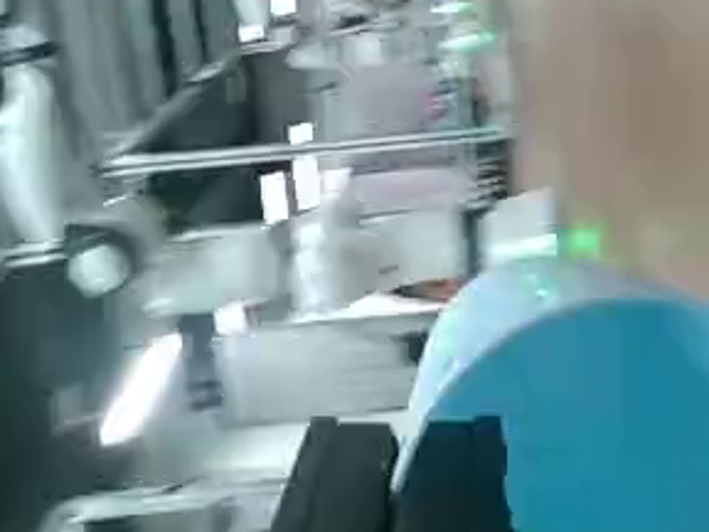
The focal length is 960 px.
Question: Tell me which of the surface at (x=372, y=232) and the surface at (x=16, y=385) sits nearer to the lens.
Answer: Closer: the surface at (x=372, y=232)

Question: How far into the scene is the surface at (x=240, y=338), counting from the camera?
Answer: The surface at (x=240, y=338) sits about 5.39 m away.

Question: The surface at (x=658, y=114) — depth?
Answer: It's about 0.69 m away.

Question: Tell me how far into the scene the surface at (x=596, y=149) sits, measured from the camera.
Answer: The camera is 1.00 m from the surface at (x=596, y=149).

Question: Can you measure the surface at (x=114, y=449) to the surface at (x=16, y=385)?
Answer: I get 0.76 m.

